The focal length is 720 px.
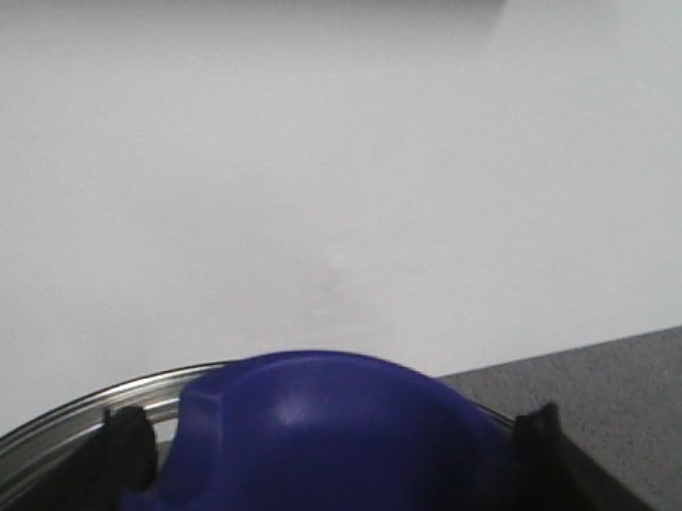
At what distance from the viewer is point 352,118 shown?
0.400 meters

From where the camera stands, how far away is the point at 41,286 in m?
0.364

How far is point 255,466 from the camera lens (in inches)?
4.45

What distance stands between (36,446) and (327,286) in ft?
0.958

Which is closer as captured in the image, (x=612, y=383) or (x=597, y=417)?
(x=597, y=417)

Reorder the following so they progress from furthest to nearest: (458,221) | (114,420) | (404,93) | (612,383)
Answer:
(612,383)
(458,221)
(404,93)
(114,420)

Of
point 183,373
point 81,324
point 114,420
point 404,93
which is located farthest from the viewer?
point 404,93

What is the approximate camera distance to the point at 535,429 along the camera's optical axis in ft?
0.357

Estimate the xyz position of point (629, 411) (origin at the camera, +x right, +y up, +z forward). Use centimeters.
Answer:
(19.6, -10.6, 49.7)

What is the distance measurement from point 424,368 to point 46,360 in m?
0.251

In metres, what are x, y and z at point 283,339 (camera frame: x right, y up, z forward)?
(-0.036, -0.052, 0.453)

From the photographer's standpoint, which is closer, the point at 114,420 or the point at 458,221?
the point at 114,420

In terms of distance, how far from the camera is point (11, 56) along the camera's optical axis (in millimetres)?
314

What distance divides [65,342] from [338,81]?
200mm

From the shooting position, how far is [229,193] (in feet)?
1.274

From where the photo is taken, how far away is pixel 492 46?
0.423 m

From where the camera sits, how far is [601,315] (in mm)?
565

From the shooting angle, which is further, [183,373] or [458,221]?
[458,221]

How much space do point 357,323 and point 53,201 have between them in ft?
0.671

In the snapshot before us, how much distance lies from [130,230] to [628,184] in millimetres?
343

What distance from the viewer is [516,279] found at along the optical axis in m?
0.507

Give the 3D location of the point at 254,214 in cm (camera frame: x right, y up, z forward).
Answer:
(-4.8, 2.3, 40.1)
